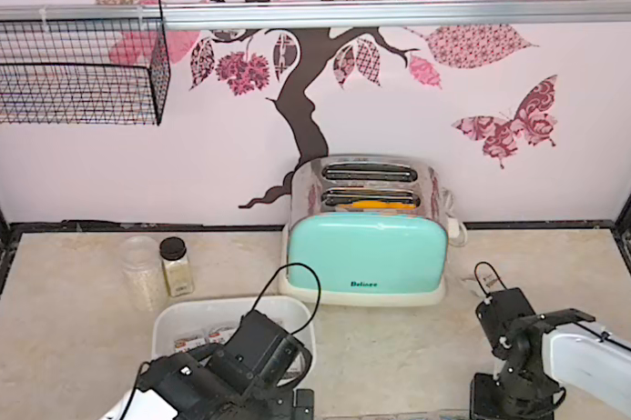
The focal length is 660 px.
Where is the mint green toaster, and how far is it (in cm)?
(369, 229), 99.3 cm
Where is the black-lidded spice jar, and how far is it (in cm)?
(179, 276), 109.2 cm
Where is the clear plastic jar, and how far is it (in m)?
(143, 272), 1.048 m
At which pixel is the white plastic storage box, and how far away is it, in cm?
(174, 330), 102.4 cm
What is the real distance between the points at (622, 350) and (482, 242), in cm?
63.1
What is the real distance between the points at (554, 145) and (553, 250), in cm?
19.5
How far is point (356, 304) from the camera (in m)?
1.108
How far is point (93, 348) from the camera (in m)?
1.079
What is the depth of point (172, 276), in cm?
109.5
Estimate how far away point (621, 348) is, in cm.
62.0
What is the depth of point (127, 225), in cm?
127.3
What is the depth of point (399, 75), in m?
1.049
